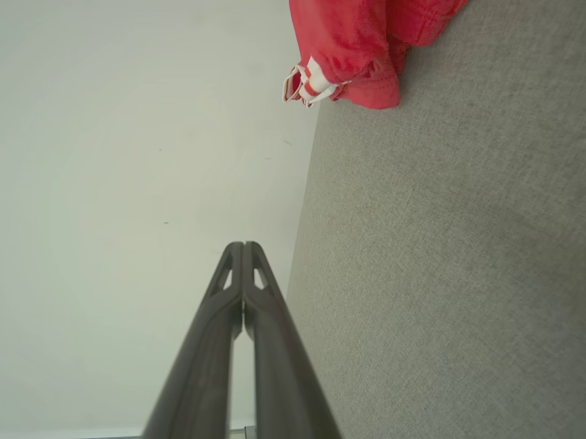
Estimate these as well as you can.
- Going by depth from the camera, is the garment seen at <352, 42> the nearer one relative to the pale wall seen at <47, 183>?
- yes
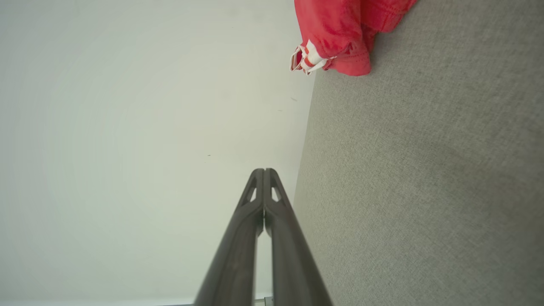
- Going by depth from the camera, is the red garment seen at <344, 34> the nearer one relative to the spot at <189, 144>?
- yes
